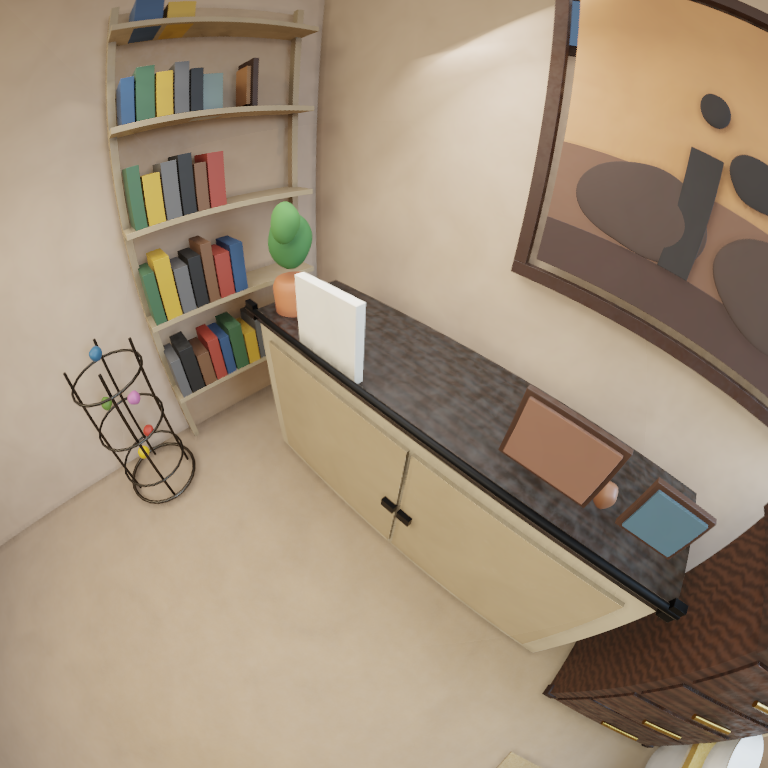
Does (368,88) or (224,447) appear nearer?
(368,88)

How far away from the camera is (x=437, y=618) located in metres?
1.38

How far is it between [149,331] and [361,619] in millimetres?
1954

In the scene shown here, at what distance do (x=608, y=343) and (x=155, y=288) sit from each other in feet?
6.73

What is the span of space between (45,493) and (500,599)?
109.84 inches

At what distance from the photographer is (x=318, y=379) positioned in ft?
4.49

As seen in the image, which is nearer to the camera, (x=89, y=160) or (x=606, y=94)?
(x=606, y=94)

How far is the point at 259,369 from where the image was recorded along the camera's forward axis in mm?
2421

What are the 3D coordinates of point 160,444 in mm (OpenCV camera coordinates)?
(-1583, 428, 1982)

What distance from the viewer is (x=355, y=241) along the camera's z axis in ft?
6.39

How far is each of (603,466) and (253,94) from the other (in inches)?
78.90

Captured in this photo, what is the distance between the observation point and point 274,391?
1.86 meters

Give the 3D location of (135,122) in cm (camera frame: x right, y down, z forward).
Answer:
(-102.2, -107.6, 79.9)

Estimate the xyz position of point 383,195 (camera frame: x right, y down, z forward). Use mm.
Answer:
(-3, -1026, 1627)

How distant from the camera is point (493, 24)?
74.1 centimetres

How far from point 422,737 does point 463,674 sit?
382mm

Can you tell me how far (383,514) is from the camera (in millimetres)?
1515

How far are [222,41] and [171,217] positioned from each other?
1.04m

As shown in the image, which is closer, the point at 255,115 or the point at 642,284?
the point at 642,284

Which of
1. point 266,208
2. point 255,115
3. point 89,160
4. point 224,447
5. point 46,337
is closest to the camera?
point 89,160

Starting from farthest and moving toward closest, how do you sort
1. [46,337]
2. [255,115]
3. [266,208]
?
[266,208] → [255,115] → [46,337]

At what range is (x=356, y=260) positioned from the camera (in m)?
2.02

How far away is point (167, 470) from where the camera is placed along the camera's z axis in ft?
6.14
